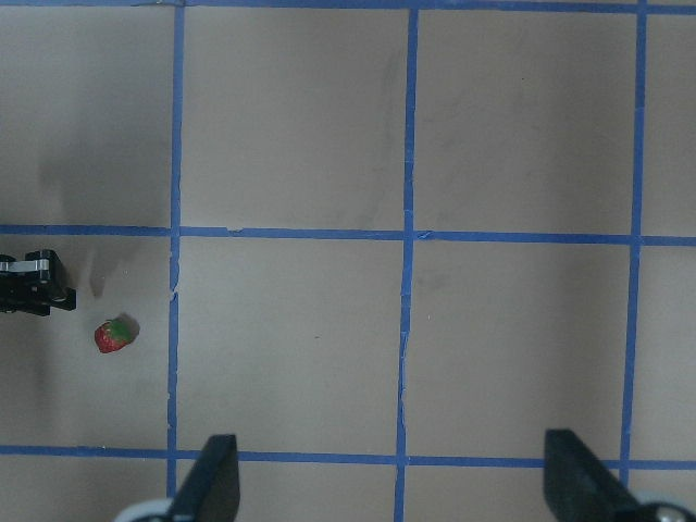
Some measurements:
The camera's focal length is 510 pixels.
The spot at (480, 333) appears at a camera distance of 53.1 centimetres.
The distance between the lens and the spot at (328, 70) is 52.4 centimetres.
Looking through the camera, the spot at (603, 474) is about 11.8 centimetres away.
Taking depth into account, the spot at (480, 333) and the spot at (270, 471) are 26.7 centimetres apart.
